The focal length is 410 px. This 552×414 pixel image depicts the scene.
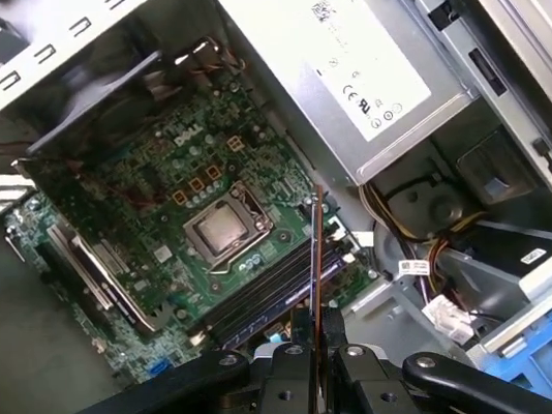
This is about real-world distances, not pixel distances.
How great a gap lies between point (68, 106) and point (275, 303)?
225 millimetres

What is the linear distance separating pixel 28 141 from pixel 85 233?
0.251 feet

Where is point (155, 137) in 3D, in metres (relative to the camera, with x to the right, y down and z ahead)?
(-0.106, -0.061, 0.359)

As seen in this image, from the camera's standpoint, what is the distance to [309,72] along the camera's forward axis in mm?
213

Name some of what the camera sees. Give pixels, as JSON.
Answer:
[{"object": "slim bar", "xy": [315, 257]}]

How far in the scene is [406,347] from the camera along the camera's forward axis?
383 millimetres

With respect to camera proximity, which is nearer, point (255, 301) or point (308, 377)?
point (308, 377)

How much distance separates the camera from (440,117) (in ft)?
0.700

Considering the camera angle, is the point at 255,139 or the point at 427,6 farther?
the point at 255,139

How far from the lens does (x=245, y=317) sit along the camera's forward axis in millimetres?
361

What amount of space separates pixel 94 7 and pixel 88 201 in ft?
0.593

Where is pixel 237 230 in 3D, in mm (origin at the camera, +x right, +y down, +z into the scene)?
(-34, 20, 358)

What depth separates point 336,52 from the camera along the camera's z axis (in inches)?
8.35

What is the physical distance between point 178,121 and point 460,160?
239 mm

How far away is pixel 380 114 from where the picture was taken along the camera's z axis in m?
0.213

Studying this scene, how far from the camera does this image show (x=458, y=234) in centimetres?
30.0

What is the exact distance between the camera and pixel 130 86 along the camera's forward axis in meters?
0.228

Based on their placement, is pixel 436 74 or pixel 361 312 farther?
pixel 361 312
